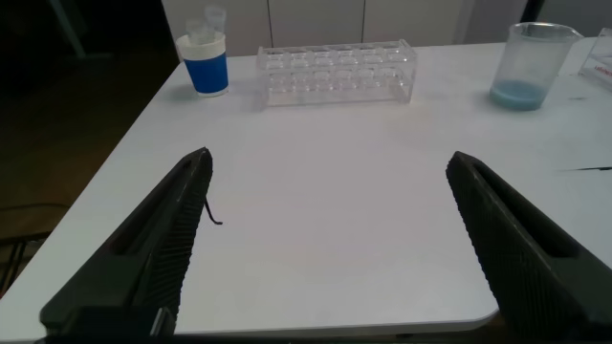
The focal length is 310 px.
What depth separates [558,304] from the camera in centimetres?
6.5

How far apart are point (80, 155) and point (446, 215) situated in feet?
6.531

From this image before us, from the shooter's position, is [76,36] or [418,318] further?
[76,36]

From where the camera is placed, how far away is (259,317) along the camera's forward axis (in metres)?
0.246

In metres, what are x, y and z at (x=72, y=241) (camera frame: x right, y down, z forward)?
(-0.233, 0.072, 0.313)

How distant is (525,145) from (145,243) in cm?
45.9

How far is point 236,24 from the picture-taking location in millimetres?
1256

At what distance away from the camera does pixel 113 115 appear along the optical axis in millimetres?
2057

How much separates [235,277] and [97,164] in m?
1.734

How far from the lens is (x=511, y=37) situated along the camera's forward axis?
421 millimetres

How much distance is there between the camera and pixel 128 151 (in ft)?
1.400

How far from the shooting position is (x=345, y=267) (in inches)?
10.88

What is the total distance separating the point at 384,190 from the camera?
344 millimetres

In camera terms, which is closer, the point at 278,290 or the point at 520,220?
the point at 520,220

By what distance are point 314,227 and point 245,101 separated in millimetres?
290

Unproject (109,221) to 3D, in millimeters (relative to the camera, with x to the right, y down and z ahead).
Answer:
(-205, 54, 330)

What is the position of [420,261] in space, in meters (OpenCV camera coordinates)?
(0.108, 0.081, 0.277)

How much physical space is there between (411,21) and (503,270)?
4.252ft

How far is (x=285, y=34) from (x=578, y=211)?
124.9 cm

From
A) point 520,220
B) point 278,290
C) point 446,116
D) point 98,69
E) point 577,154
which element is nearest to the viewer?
point 520,220

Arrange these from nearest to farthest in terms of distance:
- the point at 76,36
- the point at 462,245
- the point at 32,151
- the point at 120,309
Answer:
the point at 120,309, the point at 462,245, the point at 32,151, the point at 76,36

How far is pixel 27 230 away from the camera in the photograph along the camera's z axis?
4.338ft

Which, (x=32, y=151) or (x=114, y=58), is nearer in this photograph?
(x=32, y=151)
